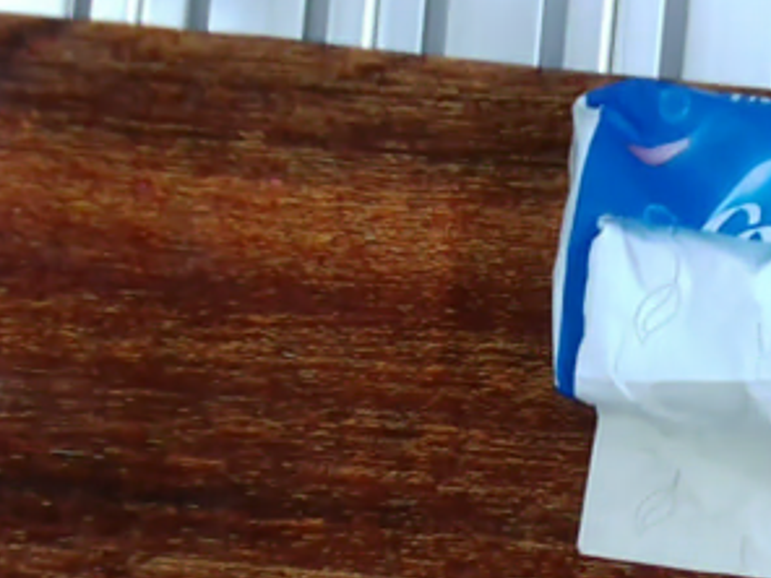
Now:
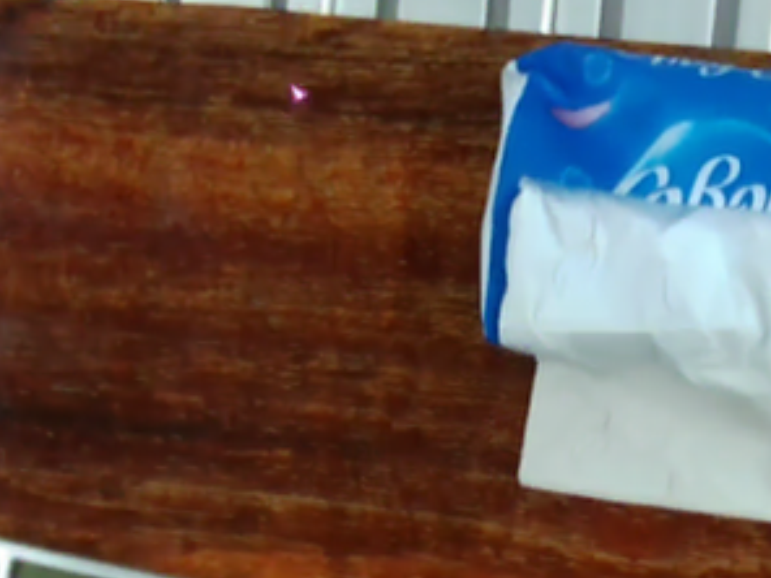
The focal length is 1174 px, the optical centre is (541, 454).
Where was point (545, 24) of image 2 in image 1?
[602, 66]
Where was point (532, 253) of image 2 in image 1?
[612, 295]
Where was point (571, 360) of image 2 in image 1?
[648, 414]
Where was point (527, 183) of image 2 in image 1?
[607, 221]
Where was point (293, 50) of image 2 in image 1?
[332, 85]
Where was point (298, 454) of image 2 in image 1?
[330, 523]
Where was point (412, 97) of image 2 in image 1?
[461, 136]
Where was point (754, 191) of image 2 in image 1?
out of view
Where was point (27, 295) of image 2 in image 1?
[23, 348]
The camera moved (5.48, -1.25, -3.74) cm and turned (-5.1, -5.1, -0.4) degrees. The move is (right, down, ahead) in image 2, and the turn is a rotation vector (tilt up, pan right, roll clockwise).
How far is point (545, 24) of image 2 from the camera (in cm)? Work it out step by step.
Match in image 1: (602, 66)
Lens distortion: small
Corrected for the turn = (602, 66) rotated by (5.1, 5.1, 0.4) degrees = (715, -57)
Disparity in x = 715 - 545 = 170 px
Pixels from centre = 715 - 541 = 174 px
Depth = (focal length × move right - pixels from centre × move ahead) / disparity = (1174 × 5.48 - 174 × (-3.74)) / 170 = (6433.52 - (-650.76)) / 170 = 7084.28 / 170 = 41.7 cm
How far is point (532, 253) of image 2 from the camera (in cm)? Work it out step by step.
Match in image 1: (612, 295)
Lens distortion: small
Corrected for the turn = (612, 295) rotated by (5.1, 5.1, 0.4) degrees = (721, 186)
Disparity in x = 721 - 532 = 189 px
Pixels from centre = 721 - 541 = 180 px
Depth = (focal length × move right - pixels from centre × move ahead) / disparity = (1174 × 5.48 - 180 × (-3.74)) / 189 = (6433.52 - (-673.2)) / 189 = 7106.72 / 189 = 37.6 cm
